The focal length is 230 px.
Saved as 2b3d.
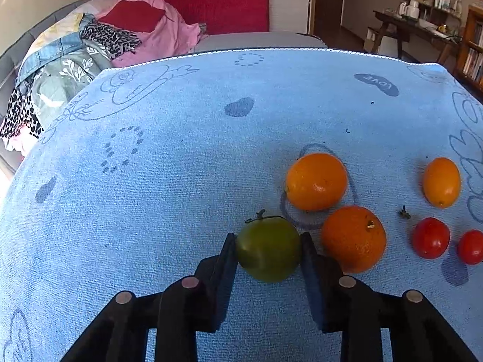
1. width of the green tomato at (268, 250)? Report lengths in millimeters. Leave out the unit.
34
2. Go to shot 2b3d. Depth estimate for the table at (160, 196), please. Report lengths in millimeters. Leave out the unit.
153
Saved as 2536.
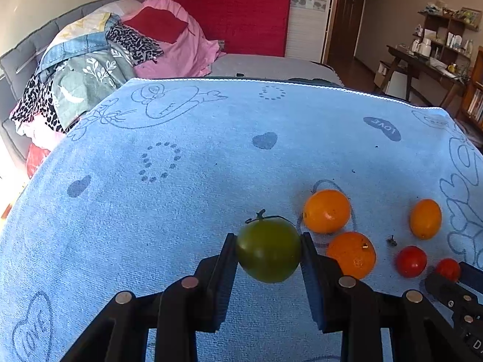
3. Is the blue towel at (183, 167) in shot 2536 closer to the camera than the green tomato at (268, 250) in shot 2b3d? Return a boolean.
false
